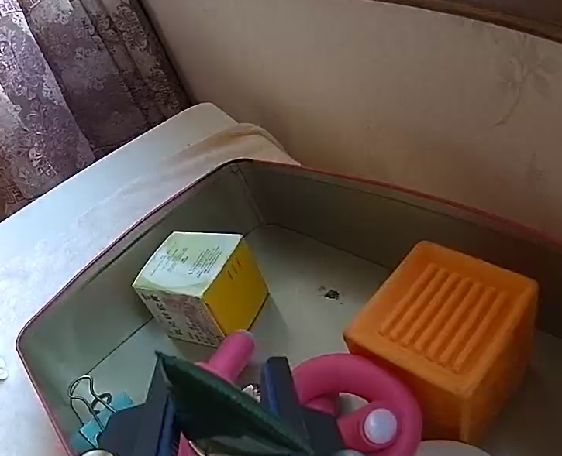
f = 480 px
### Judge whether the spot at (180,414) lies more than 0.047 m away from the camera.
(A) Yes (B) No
(A)

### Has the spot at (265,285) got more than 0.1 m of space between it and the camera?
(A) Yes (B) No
(A)

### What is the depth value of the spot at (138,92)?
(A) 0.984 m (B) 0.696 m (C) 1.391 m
(A)

